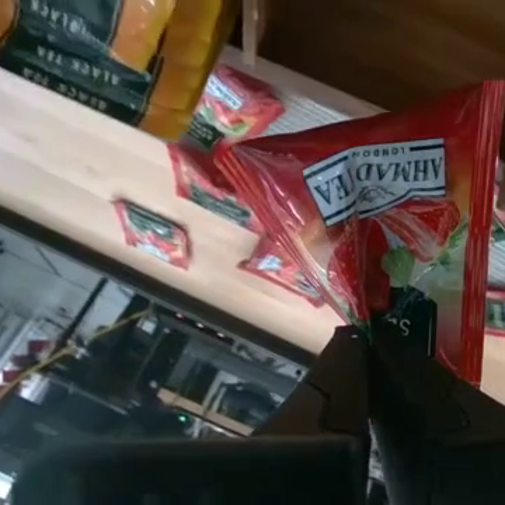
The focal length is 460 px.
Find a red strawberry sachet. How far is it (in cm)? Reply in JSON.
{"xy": [365, 190], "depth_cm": 9.4}
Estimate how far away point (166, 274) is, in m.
0.491
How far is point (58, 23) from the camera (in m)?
0.110
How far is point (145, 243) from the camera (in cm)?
41.9
